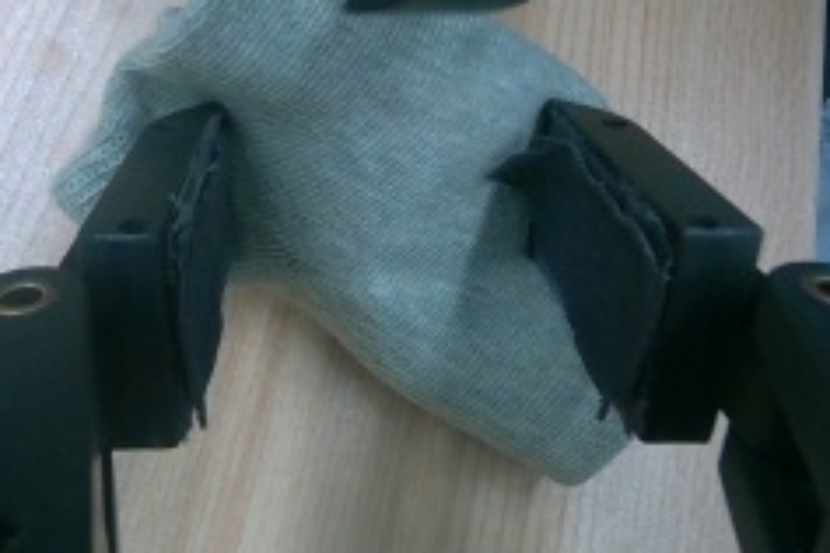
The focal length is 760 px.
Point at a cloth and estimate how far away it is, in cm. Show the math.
Location: (383, 103)
Edge pixels: (330, 328), (496, 24)
Apparent size = √((496 - 330)² + (328 - 24)²) = 346 px
True size ≈ 4.7 cm
Depth = focal length · true size / apparent size = 760 · 4.7 / 346 = 10.3 cm
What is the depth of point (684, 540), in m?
0.113
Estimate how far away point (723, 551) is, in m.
0.113
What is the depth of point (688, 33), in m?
0.137
